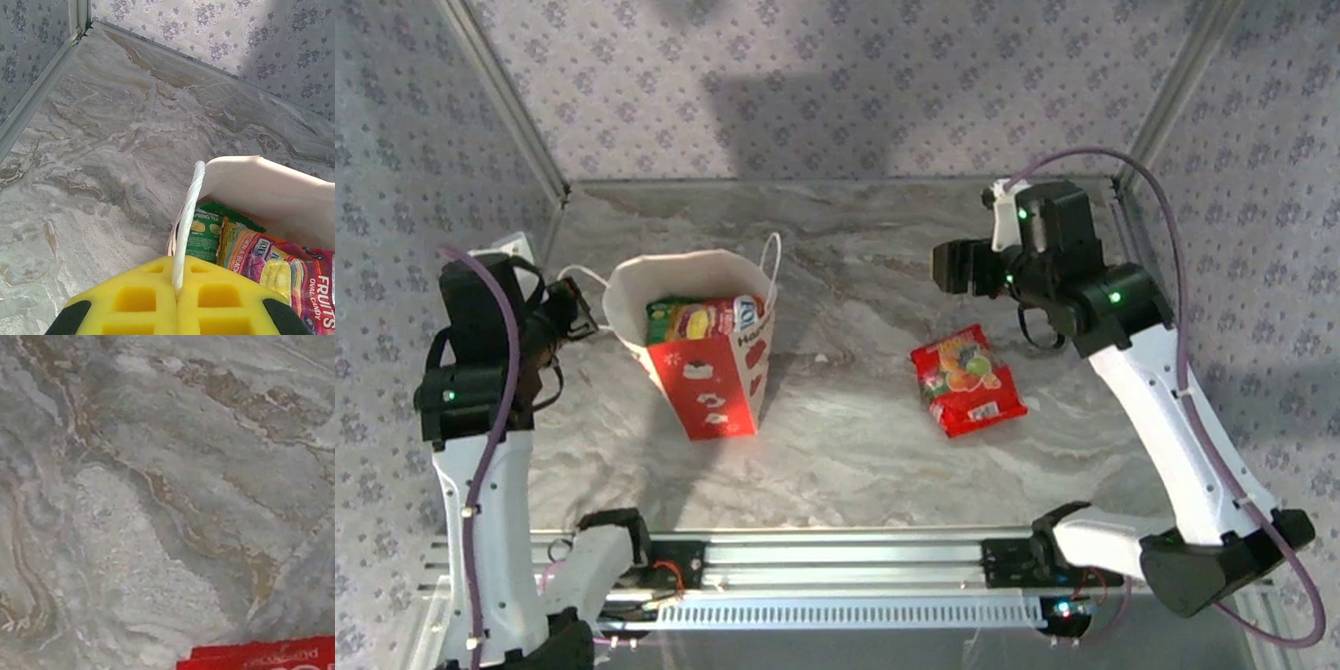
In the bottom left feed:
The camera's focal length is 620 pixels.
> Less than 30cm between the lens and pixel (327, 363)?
No.
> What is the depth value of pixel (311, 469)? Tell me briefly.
The distance between the lens and pixel (311, 469) is 44.3cm.
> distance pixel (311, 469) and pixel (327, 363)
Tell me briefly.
The segment joining pixel (311, 469) and pixel (327, 363) has a length of 8.8cm.
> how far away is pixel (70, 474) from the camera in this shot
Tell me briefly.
Pixel (70, 474) sits 47.2cm from the camera.
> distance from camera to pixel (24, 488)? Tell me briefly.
The range from the camera to pixel (24, 488) is 47.4cm.
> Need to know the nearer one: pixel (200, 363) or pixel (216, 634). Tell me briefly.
For pixel (200, 363) versus pixel (216, 634), closer to the camera is pixel (216, 634).
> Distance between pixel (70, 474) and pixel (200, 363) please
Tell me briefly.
The estimated distance from pixel (200, 363) to pixel (70, 474) is 13.6cm.
